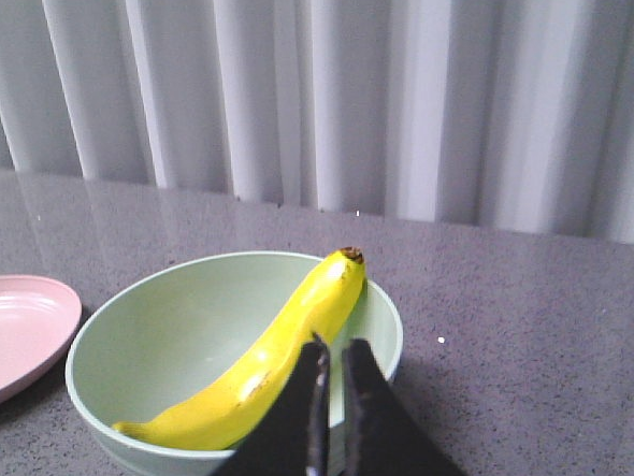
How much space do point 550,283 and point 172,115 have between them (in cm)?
56.1

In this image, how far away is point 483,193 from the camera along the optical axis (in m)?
0.682

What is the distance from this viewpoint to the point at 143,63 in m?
0.748

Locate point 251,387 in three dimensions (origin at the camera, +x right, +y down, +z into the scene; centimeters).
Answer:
(-4.2, 9.6, 34.1)

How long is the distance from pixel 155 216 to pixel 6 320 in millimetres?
261

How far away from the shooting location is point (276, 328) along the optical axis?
0.360 m

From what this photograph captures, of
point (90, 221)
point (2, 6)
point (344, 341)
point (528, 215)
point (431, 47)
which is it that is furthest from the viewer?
point (2, 6)

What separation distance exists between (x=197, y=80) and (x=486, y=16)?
1.289 feet

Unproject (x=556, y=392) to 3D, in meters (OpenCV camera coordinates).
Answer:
(0.180, 0.117, 0.397)

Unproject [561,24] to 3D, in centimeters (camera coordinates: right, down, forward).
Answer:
(25.7, -22.5, 55.1)

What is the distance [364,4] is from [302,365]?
23.88 inches

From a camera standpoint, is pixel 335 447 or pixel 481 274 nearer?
pixel 335 447

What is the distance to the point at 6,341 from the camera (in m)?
0.472

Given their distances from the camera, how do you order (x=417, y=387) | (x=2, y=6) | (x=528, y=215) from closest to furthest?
1. (x=417, y=387)
2. (x=528, y=215)
3. (x=2, y=6)

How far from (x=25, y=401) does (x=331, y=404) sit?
1.306 ft

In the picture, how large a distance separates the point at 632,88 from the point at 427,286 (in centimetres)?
31.7

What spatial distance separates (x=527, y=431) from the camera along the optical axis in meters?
0.364

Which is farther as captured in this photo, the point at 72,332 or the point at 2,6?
the point at 2,6

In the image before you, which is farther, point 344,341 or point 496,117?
point 496,117

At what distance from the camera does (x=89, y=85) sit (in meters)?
0.812

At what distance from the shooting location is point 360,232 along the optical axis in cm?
66.2

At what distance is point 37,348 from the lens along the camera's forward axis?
1.502 feet

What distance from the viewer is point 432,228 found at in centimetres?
66.9
